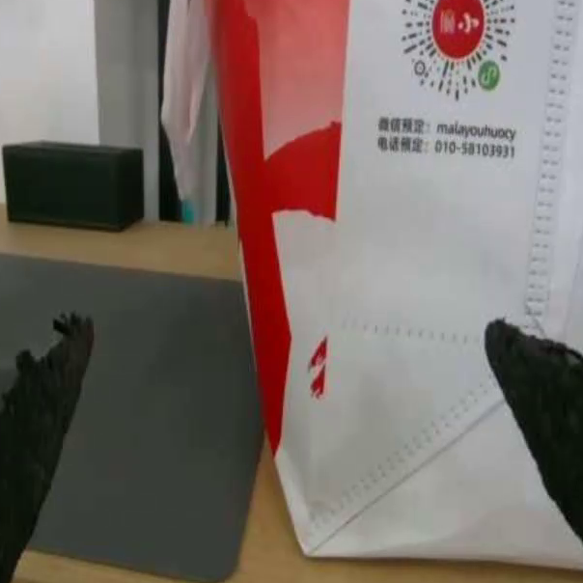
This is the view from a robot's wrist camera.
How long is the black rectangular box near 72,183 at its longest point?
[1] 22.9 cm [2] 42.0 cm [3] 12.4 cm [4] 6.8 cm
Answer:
[1]
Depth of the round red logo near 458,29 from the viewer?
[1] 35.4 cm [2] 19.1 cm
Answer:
[2]
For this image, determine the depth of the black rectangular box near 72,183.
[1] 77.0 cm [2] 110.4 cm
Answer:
[1]
